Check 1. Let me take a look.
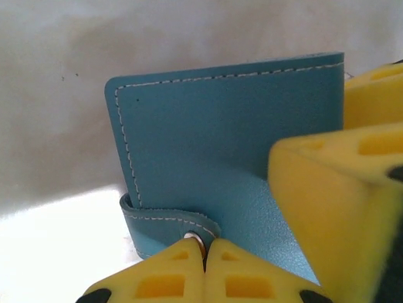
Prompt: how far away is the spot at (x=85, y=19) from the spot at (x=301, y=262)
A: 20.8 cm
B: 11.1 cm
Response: B

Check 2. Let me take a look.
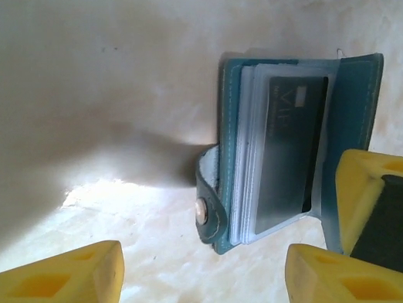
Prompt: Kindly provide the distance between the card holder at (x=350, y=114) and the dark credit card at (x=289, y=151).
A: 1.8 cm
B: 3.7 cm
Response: B

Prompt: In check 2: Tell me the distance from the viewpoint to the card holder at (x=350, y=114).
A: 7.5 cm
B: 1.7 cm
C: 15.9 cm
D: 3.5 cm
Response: C

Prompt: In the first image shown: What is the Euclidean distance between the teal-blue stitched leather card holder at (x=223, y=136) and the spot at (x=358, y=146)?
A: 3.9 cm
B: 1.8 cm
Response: A

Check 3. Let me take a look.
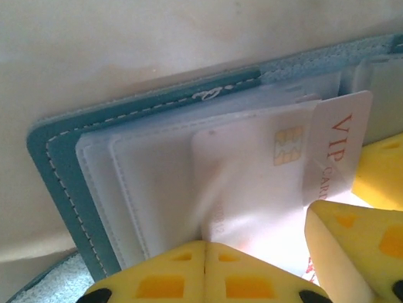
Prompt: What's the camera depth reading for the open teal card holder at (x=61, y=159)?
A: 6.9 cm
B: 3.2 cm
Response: A

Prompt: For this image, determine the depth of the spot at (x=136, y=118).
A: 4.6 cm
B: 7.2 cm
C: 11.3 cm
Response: B

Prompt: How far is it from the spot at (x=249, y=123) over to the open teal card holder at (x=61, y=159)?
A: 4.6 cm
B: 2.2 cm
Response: A

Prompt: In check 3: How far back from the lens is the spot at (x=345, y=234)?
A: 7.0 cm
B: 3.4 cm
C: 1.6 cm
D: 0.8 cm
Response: A

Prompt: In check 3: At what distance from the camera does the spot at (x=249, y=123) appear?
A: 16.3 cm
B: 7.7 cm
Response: B

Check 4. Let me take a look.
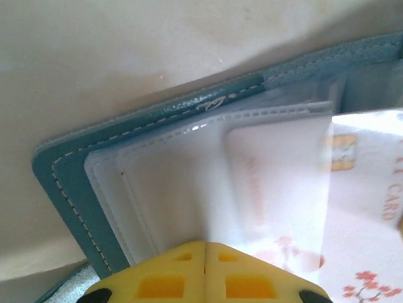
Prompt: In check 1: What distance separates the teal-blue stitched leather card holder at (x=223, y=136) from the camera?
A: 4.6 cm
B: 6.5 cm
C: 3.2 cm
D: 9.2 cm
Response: D

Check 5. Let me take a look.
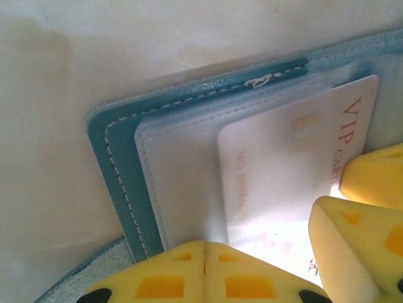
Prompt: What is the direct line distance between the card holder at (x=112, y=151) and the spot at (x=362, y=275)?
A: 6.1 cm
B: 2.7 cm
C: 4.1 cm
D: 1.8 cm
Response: A

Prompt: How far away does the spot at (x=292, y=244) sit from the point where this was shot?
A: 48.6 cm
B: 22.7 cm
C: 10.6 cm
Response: C

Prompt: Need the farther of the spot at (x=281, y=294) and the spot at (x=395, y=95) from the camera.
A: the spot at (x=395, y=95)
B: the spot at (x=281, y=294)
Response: A

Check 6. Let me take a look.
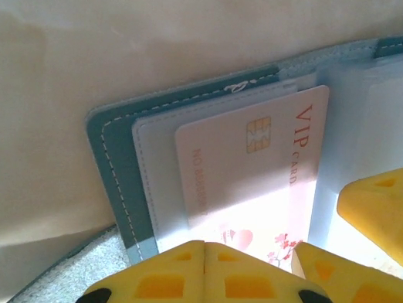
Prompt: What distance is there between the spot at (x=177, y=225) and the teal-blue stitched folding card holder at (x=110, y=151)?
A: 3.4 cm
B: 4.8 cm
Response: A

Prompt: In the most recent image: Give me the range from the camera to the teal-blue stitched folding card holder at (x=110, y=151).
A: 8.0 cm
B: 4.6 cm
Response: A

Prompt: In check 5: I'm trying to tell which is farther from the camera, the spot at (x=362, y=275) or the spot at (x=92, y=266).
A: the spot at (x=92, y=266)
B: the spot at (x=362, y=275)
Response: A

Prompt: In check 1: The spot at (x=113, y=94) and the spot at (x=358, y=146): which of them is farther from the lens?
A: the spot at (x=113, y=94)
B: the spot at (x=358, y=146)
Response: A

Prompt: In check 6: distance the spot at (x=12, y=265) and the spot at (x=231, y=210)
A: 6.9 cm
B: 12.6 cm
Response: A

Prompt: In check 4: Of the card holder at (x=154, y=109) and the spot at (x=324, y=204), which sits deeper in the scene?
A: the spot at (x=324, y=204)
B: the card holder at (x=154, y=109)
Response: A

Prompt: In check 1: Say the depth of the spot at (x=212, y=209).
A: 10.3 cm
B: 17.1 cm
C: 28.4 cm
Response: A

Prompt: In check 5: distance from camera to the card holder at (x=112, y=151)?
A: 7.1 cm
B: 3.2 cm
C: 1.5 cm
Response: A

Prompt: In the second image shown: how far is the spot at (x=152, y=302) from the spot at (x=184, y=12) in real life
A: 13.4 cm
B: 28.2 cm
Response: A

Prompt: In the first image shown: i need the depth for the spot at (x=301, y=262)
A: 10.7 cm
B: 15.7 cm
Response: A

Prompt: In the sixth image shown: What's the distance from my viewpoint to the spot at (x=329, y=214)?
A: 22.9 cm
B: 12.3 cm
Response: B

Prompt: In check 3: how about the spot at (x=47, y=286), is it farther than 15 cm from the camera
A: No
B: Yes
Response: A

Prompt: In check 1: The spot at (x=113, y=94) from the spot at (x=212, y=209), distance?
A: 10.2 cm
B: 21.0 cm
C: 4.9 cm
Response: C

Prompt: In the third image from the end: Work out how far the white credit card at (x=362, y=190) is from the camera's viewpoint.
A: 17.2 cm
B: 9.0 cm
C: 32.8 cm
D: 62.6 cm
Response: B

